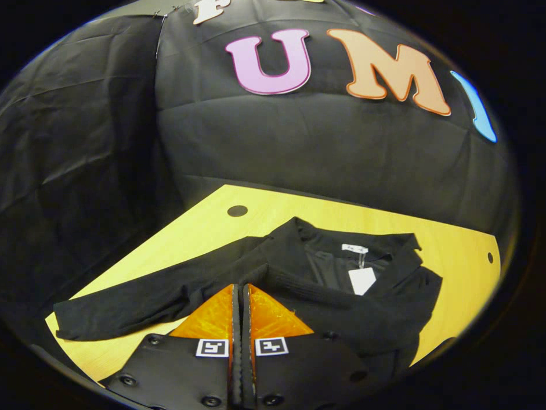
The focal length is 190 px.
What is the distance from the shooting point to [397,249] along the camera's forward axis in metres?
0.315

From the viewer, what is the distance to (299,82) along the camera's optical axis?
461 millimetres

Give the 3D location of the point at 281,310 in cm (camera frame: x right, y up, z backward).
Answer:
(0.8, -7.1, -9.9)

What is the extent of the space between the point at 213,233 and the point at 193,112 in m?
0.566

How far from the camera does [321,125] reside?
1.688 ft

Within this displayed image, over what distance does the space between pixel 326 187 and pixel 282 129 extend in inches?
9.69

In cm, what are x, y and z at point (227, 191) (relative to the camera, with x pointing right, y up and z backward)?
(-15.0, 5.4, -63.1)

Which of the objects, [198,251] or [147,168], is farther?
[147,168]

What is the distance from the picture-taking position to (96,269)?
522 millimetres

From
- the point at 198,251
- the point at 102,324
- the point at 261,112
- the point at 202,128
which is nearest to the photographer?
the point at 102,324

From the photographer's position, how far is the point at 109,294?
0.629 ft

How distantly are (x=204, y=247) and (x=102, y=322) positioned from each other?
26.5 cm

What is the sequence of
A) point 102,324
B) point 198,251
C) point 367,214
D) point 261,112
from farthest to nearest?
point 261,112, point 367,214, point 198,251, point 102,324

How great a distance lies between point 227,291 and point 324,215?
1.288 ft

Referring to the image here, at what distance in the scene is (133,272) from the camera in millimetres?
271

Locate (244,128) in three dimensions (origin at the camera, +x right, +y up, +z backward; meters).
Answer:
(-0.084, 0.299, -0.601)

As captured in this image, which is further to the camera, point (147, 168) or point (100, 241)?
point (147, 168)

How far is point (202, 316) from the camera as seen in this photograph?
0.275 ft

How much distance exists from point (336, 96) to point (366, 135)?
0.148 meters

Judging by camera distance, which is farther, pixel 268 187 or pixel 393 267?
pixel 268 187

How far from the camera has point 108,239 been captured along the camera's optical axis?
1.933 feet

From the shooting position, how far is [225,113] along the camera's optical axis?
0.594m
